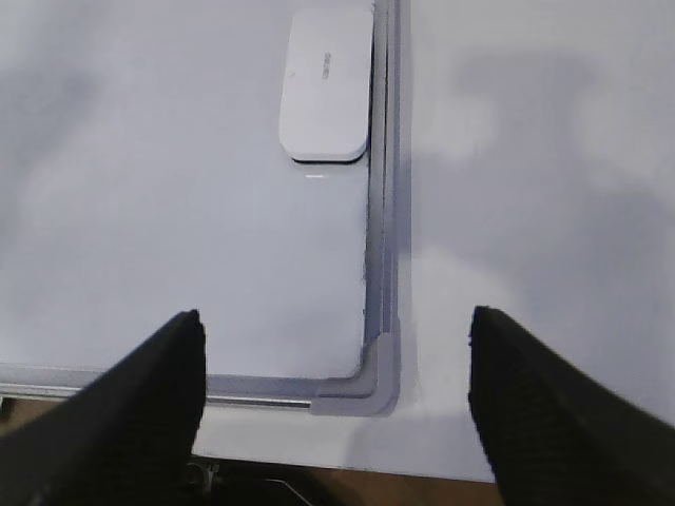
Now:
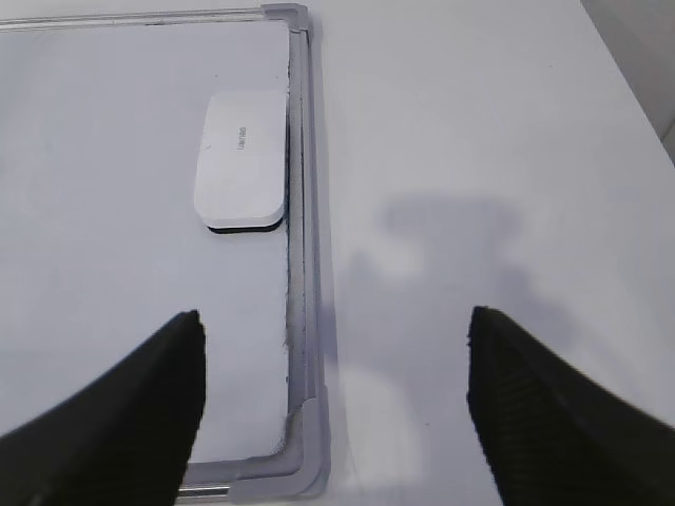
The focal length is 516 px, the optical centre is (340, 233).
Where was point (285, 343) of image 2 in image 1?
[363, 277]
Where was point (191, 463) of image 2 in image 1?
[279, 378]
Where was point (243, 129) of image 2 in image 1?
[327, 55]
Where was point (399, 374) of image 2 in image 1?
[469, 314]
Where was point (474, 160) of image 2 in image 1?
[571, 91]
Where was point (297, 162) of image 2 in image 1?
[381, 90]
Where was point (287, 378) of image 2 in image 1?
[364, 311]
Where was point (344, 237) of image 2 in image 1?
[424, 173]
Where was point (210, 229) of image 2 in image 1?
[293, 160]
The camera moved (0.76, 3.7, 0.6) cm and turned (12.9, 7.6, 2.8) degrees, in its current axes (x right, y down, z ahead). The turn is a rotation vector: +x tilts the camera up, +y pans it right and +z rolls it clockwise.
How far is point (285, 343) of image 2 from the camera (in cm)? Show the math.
Match in image 1: (363, 277)
Lens distortion: small
With the camera's turn undone = (363, 277) rotated by (-12.9, -7.6, -2.8) degrees = (299, 399)
Shift in y = 399 - 343 = 56 px
Pixels from centre = 399 - 233 = 166 px
Depth = (focal length · move down - pixels from centre · move ahead) / shift = (516 · 3.7 - 166 · 0.6) / 56 = (1909.2 - 99.6) / 56 = 1809.6 / 56 = 32.3 cm
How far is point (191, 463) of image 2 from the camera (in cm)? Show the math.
Match in image 1: (279, 378)
Lens distortion: small
With the camera's turn undone = (279, 378) rotated by (-12.9, -7.6, -2.8) degrees = (209, 525)
Shift in y = 525 - 463 = 62 px
Pixels from centre = 525 - 233 = 292 px
Depth = (focal length · move down - pixels from centre · move ahead) / shift = (516 · 3.7 - 292 · 0.6) / 62 = (1909.2 - 175.2) / 62 = 1734 / 62 = 28.0 cm
